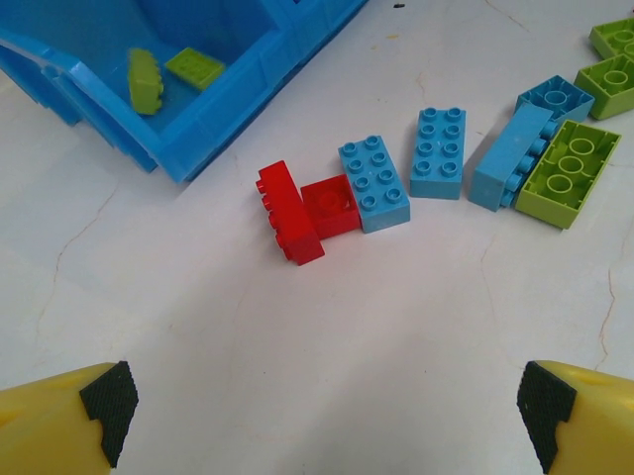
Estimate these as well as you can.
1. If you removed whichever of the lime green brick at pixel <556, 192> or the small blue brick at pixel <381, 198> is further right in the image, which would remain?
The small blue brick.
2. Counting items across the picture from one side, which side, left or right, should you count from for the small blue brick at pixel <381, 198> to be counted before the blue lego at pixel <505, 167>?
Left.
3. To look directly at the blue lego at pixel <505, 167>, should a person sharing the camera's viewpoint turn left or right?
Right.
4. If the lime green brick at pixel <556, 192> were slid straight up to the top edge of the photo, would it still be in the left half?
No.
